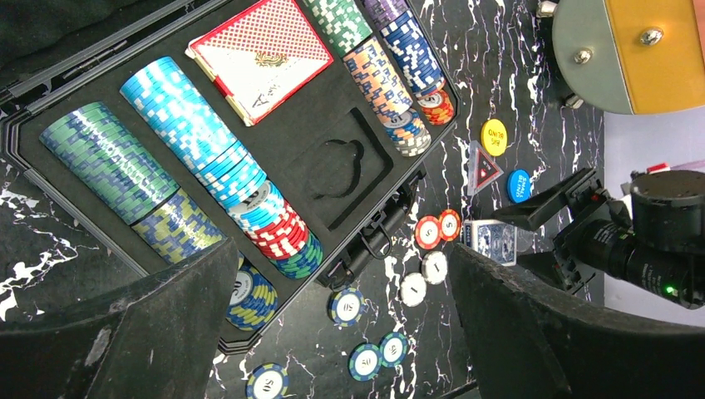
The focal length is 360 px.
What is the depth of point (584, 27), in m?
0.491
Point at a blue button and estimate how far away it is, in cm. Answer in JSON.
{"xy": [520, 180], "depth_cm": 52.2}
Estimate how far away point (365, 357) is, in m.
0.385
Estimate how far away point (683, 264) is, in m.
0.314
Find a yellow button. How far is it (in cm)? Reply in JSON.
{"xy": [493, 139], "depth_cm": 48.7}
